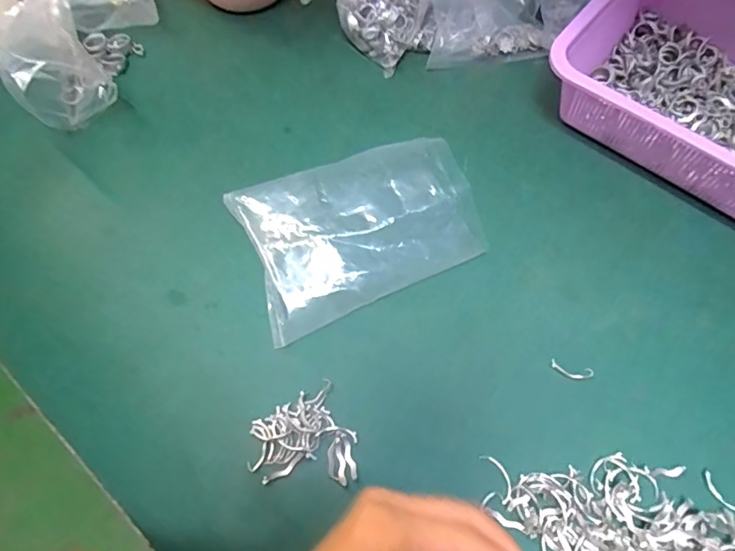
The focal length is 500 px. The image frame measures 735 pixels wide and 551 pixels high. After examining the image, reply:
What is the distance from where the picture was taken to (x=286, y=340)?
396 millimetres

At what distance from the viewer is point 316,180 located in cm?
42.5

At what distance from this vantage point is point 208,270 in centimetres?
42.9

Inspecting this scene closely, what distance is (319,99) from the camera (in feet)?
1.692

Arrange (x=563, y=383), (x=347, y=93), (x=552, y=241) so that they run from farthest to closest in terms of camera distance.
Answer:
(x=347, y=93), (x=552, y=241), (x=563, y=383)

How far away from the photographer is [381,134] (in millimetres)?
505

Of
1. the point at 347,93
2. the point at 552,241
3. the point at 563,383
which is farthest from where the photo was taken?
the point at 347,93

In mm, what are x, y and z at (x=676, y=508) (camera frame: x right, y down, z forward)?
(214, 162, 344)

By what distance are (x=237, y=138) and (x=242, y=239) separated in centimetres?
12.6

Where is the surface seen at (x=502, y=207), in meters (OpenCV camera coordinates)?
(0.123, -0.062, 0.454)

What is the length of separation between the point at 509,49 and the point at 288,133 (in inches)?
10.07

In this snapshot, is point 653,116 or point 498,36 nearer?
point 653,116

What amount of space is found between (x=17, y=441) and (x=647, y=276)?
3.846 feet

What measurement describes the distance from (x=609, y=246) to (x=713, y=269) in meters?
0.089

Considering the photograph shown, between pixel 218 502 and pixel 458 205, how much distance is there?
0.291 metres

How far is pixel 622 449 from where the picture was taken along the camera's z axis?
364 mm

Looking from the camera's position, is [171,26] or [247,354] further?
[171,26]

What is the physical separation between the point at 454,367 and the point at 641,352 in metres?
0.152

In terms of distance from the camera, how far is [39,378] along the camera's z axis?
0.382 metres

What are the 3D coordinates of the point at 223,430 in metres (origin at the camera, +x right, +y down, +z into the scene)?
(-0.109, 0.118, 0.378)

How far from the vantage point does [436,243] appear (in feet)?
1.360

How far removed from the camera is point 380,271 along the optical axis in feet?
1.341

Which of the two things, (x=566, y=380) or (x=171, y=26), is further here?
(x=171, y=26)
